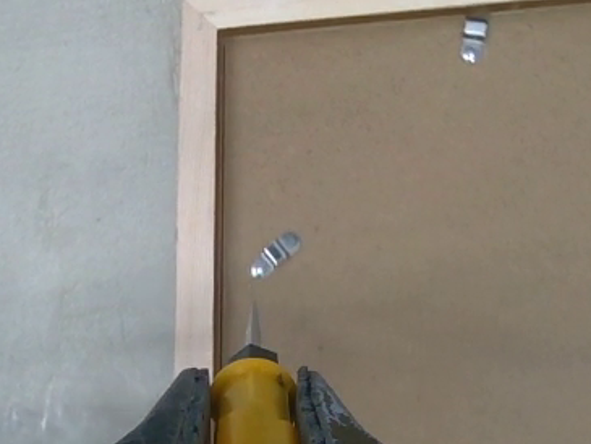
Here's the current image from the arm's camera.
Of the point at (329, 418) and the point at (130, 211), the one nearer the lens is the point at (329, 418).
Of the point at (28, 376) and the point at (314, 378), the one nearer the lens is the point at (314, 378).
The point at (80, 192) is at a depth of 29.4 cm.
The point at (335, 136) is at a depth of 27.1 cm.
